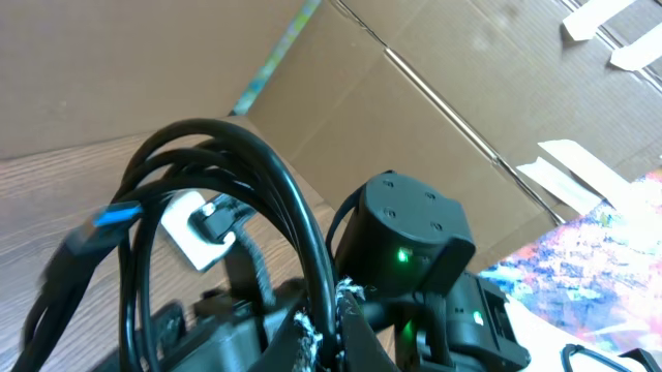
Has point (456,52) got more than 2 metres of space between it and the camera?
no
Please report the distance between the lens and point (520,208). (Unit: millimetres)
roughly 831 millimetres
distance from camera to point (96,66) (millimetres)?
roughly 541 millimetres
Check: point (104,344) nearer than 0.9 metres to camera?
yes
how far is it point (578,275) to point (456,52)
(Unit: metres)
roughly 0.63 metres
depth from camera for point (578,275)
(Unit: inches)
roughly 33 inches
